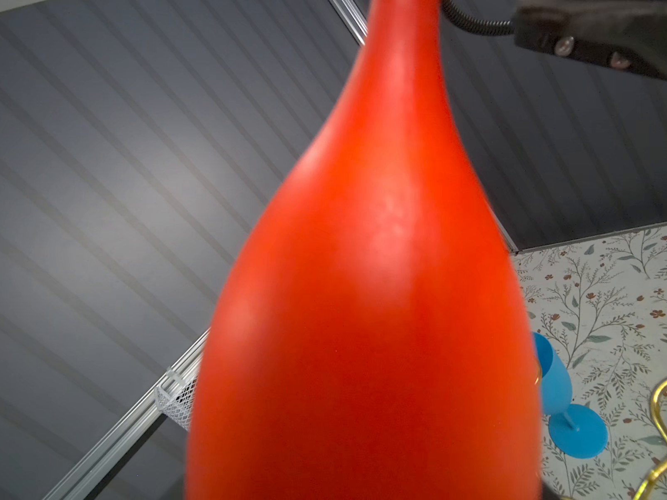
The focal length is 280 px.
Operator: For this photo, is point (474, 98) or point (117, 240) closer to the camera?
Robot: point (117, 240)
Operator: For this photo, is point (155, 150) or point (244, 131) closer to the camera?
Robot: point (155, 150)
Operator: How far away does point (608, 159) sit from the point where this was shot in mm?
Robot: 547 millimetres
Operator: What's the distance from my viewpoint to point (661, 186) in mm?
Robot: 517 millimetres
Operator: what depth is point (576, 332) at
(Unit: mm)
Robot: 490 millimetres
